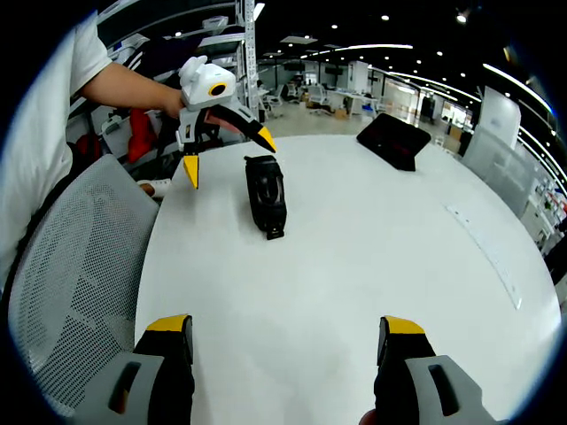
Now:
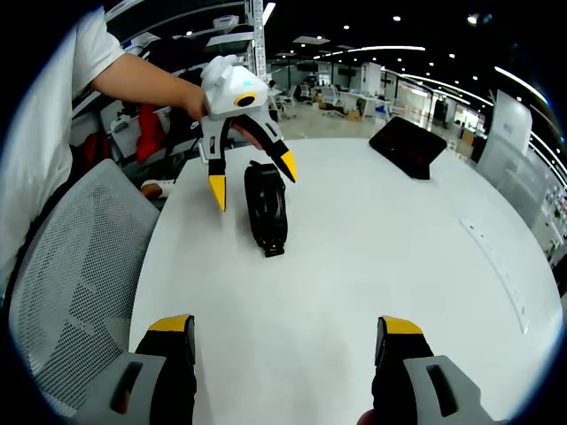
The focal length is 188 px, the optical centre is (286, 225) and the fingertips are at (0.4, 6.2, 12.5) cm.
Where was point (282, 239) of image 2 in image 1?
[282, 223]
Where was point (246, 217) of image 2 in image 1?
[245, 206]
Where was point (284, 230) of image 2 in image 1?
[284, 215]
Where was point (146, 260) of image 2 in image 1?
[148, 255]
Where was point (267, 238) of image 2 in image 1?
[267, 222]
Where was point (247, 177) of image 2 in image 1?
[249, 167]
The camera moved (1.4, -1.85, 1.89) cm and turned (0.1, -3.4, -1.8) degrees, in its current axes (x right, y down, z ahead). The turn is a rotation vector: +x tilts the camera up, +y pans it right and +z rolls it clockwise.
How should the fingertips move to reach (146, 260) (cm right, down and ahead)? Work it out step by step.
Match in image 1: (148, 255)
Lens distortion: too large to triangulate
Estimated depth: about 22.5 cm
Right of the camera: about -21.2 cm
Down from the camera: about 5.4 cm
Offset = (right, down, depth) - fingertips = (-21.2, 5.4, 22.5) - (0.4, 6.2, 12.5) = (-21.6, -0.8, 10.0) cm
Is that point where the fingertips would close? no
